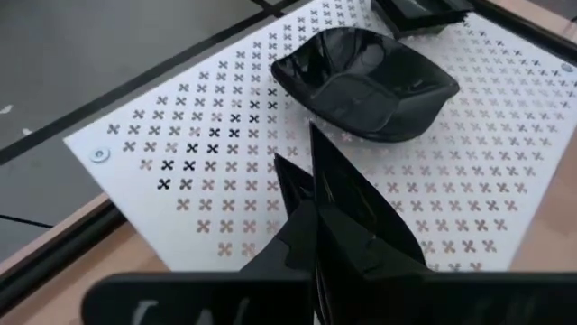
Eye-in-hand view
Q1. State how much farther from the camera the spot @ (x=366, y=81) is than the point at (x=456, y=268). Use a full sentence.
A1. The distance from the camera to the spot @ (x=366, y=81) exceeds that to the point at (x=456, y=268) by 0.9 in.

Q2. If you measured straight from the point at (x=4, y=139) to the spot @ (x=366, y=81) with a ruler, what would you get? Use a full sentence.
A2. The direct distance between the point at (x=4, y=139) and the spot @ (x=366, y=81) works out to 64.1 in.

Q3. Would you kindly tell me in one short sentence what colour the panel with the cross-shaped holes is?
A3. The panel is white.

Q4. Need depth of the point at (x=55, y=37) from the camera. Use a full sentence.
A4. By my estimate, the point at (x=55, y=37) is 60.7 in from the camera.

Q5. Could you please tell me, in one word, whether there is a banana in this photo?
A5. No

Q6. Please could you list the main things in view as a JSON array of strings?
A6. ["perforated panel", "shiny curved dish", "angular dish at the top edge", "pointed gripper fingers", "dark rails"]

